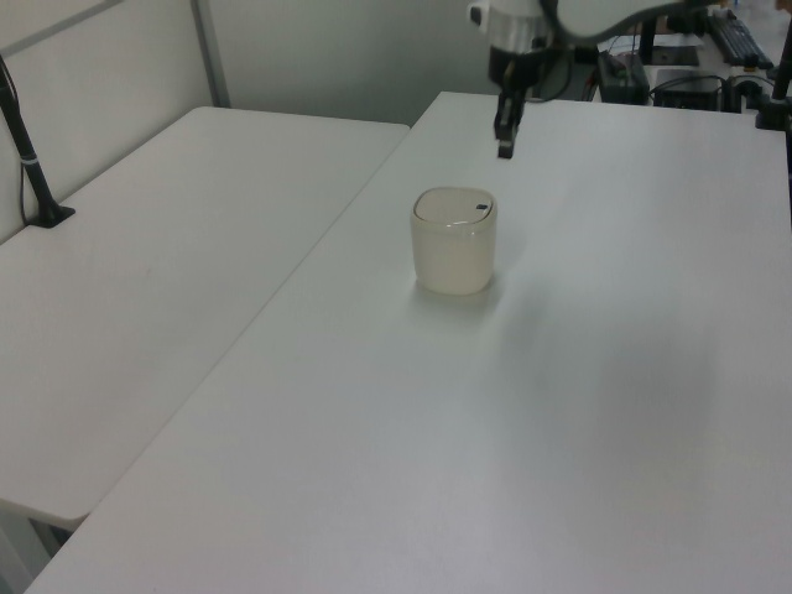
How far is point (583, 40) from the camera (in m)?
0.857
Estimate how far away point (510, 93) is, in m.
1.025
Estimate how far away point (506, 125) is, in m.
1.034
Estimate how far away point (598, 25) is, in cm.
83.6
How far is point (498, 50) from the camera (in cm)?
101.0
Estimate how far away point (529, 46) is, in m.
0.970
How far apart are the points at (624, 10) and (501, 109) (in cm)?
24.9
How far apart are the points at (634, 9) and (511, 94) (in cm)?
23.0
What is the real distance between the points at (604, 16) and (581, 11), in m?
0.026
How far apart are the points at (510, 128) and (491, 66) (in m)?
0.086
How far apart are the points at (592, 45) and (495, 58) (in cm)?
17.1
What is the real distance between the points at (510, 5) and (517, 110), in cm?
15.9
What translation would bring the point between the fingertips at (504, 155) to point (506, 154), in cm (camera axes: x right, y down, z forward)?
0.1, 0.2, -1.9
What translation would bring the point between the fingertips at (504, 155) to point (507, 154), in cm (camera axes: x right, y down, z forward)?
0.3, 0.2, -1.9
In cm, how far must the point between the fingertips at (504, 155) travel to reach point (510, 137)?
6.9
